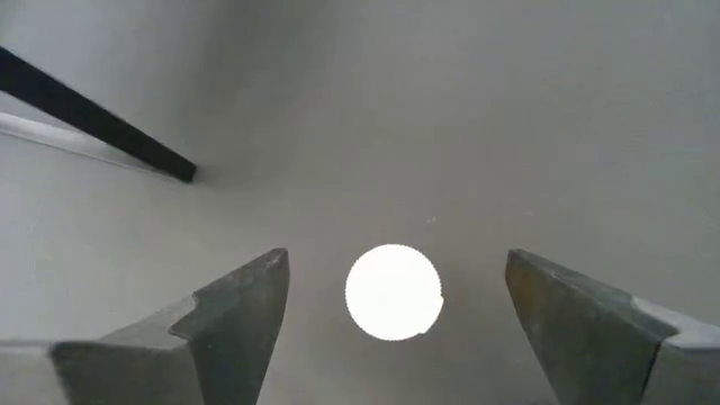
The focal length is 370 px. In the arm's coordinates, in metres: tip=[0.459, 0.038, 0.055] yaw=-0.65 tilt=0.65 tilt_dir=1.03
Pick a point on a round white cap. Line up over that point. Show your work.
Round white cap: pixel (393, 291)
Going straight down, the gripper lands at: (396, 270)
Error right in the picture: about -0.002 m
Error up in the picture: about -0.006 m
Picture right, in the arm's axes = (cos(yaw), sin(yaw)) = (cos(-0.65), sin(-0.65)) = (0.796, -0.605)
Picture up, in the arm's axes = (-sin(yaw), cos(yaw)) = (0.605, 0.796)
Move = error right * picture right + error up * picture up = -0.002 * (0.796, -0.605) + (-0.006) * (0.605, 0.796) = (-0.005, -0.004) m
Goal = tip + move = (0.459, 0.038) + (-0.005, -0.004) = (0.454, 0.034) m
Length of the move = sqrt((-0.005)^2 + (-0.004)^2) = 0.006 m
Lined up before the move (within 0.02 m)? 0.006 < 0.02, so yes
